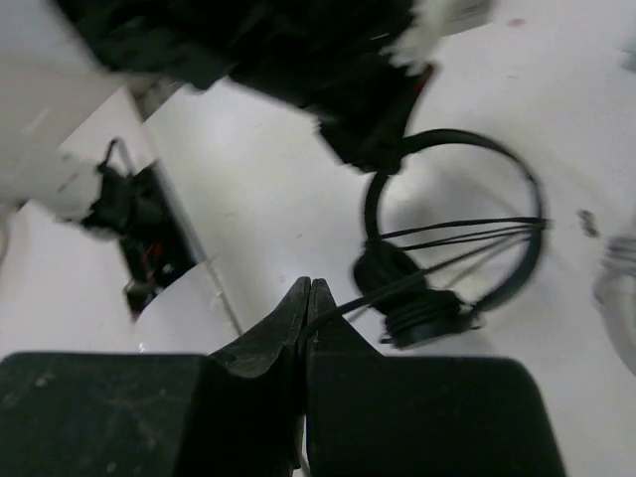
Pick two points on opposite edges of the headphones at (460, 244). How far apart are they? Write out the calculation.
Actual size ~ 14.5 cm
Endpoints: (365, 227), (538, 258)
Apparent size = sqrt((538 - 365)**2 + (258 - 227)**2) = 176 px
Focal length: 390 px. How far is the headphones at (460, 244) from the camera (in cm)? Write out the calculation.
Depth = focal length * actual size / apparent size = 390 * 14.5 / 176 = 32.1 cm
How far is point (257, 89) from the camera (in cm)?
23.7
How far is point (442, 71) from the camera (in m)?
0.473
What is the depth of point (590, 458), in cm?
33.6
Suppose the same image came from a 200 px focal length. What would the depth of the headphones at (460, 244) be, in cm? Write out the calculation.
Depth = focal length * actual size / apparent size = 200 * 14.5 / 176 = 16.5 cm
